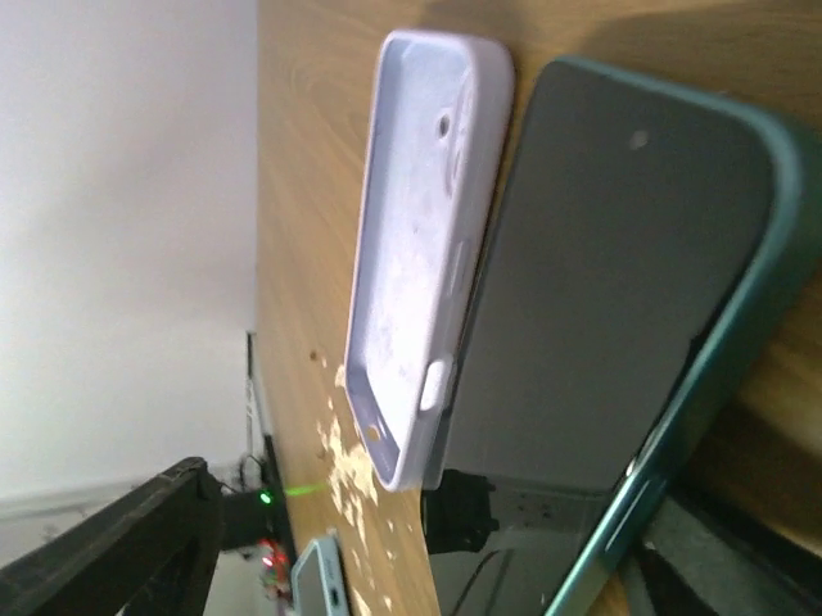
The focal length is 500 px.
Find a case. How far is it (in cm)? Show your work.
Location: (441, 109)
Opposite edges: (392, 490), (450, 34)
Span in pixels = √((450 − 392)² + (490 − 34)²) = 460 px
Real span ≈ 14.3 cm
Distance from the camera = focal length × real span / span in pixels = 500 × 14.3 / 460 = 15.5 cm
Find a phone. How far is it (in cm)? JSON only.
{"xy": [655, 243], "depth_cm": 7.7}
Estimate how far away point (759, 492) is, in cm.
7.3
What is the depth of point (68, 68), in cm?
54.8
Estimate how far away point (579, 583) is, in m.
0.098
